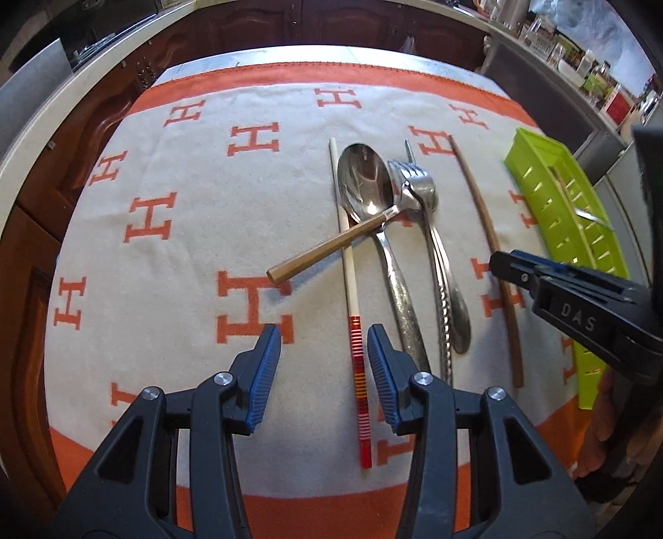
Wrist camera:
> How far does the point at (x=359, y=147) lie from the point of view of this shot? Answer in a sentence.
The estimated depth of the point at (x=359, y=147) from the camera is 168 millimeters.
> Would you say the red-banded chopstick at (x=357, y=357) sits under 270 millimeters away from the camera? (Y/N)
Y
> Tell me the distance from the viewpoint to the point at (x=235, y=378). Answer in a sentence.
In camera coordinates, the point at (x=235, y=378) has a depth of 77 millimeters.
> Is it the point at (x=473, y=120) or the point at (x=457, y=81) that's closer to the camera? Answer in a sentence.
In the comparison between the point at (x=473, y=120) and the point at (x=457, y=81), the closer to the camera is the point at (x=473, y=120).
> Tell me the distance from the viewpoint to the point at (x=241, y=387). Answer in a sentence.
From where the picture was taken, the point at (x=241, y=387) is about 76 millimeters away.
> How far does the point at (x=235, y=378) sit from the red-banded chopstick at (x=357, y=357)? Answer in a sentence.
The Euclidean distance from the red-banded chopstick at (x=357, y=357) to the point at (x=235, y=378) measures 76 millimeters.
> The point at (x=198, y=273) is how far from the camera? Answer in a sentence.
The camera sees the point at (x=198, y=273) at a depth of 150 millimeters.
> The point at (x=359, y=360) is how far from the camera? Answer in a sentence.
The point at (x=359, y=360) is at a depth of 133 millimeters.
